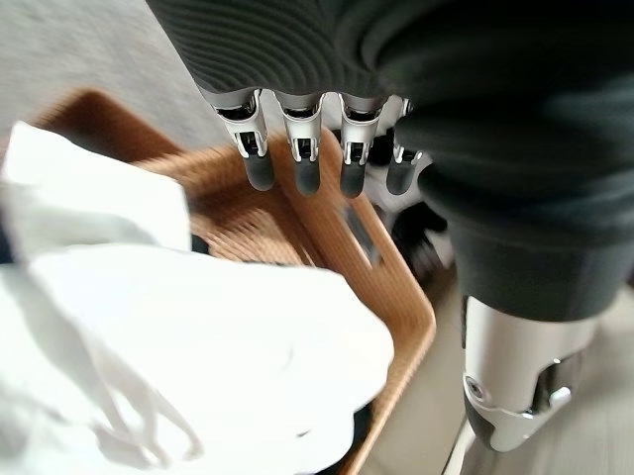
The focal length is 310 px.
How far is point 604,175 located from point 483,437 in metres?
0.089

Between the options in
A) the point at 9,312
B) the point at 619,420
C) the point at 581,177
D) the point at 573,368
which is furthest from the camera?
the point at 619,420

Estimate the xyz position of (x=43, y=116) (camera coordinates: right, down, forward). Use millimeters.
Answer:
(-260, -125, 281)

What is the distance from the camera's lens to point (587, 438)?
1.024 feet

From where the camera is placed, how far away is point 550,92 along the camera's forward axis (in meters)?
0.043

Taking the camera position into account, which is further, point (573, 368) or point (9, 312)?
point (9, 312)

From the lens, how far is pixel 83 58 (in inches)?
17.69

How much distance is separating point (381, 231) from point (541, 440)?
278 mm

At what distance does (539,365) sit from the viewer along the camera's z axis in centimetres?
6.9

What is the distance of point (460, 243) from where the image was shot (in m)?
0.068

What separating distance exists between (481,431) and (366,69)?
0.356 ft

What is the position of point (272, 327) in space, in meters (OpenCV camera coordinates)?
(-0.037, 0.052, 0.215)

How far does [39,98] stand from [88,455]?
0.478 meters

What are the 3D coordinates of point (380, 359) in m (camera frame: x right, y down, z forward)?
(0.050, 0.099, 0.285)

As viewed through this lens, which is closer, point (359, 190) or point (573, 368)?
point (573, 368)

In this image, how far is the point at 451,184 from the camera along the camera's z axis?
6.2cm

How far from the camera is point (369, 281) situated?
0.375 metres

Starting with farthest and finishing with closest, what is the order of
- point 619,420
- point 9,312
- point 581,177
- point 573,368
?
point 619,420 → point 9,312 → point 573,368 → point 581,177

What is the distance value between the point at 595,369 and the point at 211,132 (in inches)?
26.31

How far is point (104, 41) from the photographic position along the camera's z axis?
474mm

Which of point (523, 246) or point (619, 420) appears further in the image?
point (619, 420)

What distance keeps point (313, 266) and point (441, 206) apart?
1.125ft

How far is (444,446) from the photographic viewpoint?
318 millimetres
